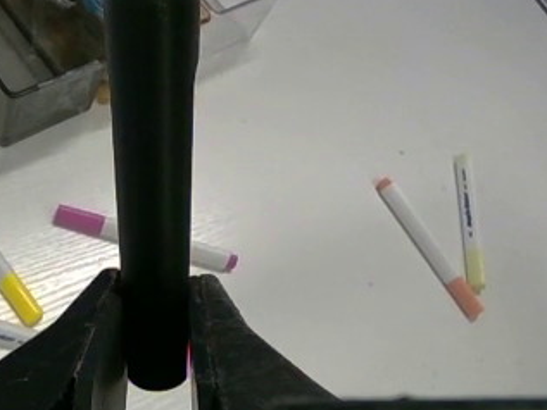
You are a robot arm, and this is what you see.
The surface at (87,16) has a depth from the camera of 43 centimetres.
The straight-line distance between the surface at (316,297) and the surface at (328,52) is 23 centimetres.
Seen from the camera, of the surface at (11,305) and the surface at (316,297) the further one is the surface at (316,297).
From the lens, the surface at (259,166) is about 51 centimetres away.
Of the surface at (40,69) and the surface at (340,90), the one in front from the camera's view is the surface at (40,69).
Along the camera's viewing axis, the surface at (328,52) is 60 centimetres out.
